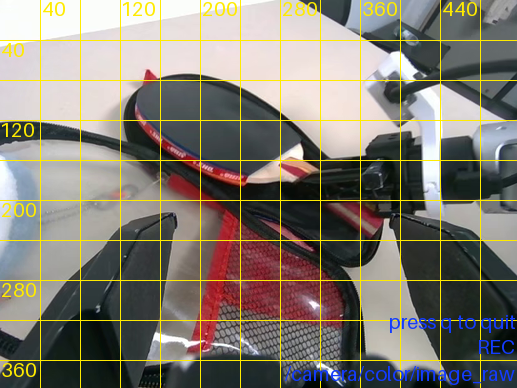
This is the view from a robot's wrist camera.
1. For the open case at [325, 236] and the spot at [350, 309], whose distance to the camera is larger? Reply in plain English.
The farther one is the open case at [325, 236].
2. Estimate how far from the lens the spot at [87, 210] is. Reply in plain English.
20.2 cm, roughly.
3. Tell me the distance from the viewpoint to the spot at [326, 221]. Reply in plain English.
Its depth is about 27.5 cm.
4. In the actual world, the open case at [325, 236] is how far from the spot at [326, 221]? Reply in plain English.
roughly 1.7 cm
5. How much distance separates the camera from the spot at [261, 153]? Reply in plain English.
Estimated at 27.4 cm.
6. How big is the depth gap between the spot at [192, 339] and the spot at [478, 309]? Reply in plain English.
Approximately 9.6 cm.
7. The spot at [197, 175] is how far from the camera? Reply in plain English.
24.2 cm or so.
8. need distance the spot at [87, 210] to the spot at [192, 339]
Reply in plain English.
Somewhere around 10.5 cm.
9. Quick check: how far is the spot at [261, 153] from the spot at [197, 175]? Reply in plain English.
roughly 6.1 cm
